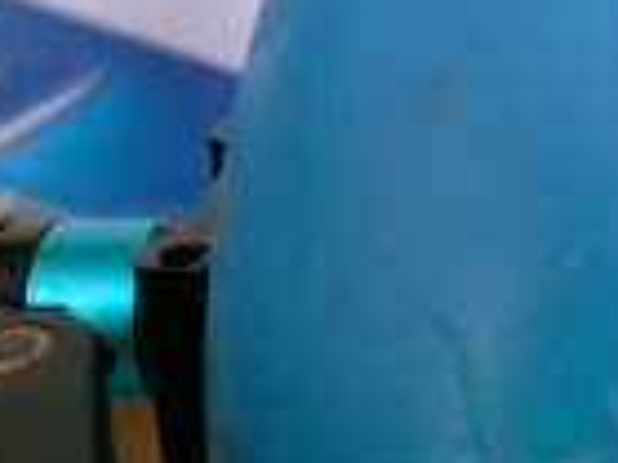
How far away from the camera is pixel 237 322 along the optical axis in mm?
74

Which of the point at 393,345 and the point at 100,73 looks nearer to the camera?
the point at 393,345

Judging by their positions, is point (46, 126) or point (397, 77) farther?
point (46, 126)

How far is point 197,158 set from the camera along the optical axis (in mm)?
295

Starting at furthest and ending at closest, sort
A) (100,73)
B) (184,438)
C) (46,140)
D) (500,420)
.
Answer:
(100,73)
(46,140)
(184,438)
(500,420)

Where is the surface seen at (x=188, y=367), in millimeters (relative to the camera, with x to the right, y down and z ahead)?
(-10, 12, 91)

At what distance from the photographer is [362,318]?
67 millimetres

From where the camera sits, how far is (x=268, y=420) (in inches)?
2.78

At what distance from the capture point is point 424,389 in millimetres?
64

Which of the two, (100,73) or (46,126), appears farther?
(100,73)

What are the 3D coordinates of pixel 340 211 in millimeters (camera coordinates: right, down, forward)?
(2, -1, 69)

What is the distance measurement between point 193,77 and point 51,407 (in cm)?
30.0

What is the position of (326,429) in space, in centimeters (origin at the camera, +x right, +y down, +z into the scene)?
(0.1, 1.3, 6.7)

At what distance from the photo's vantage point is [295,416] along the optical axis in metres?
0.069

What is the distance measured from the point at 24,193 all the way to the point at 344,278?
18.5 cm

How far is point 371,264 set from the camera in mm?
67

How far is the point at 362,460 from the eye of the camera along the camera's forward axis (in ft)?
0.216

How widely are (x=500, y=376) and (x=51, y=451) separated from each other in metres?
0.030

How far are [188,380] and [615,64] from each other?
0.049 meters

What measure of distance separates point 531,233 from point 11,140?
0.728ft

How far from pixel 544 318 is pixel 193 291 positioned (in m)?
0.038

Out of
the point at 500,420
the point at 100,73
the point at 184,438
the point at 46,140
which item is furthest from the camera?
the point at 100,73

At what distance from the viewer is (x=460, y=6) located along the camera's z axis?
0.068 m
